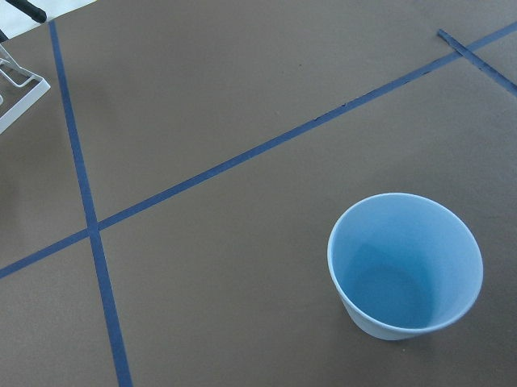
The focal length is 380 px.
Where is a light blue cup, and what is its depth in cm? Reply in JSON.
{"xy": [406, 264], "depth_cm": 26.0}
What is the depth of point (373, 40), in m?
0.407
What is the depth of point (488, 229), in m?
0.278
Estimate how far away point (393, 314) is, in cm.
25.7
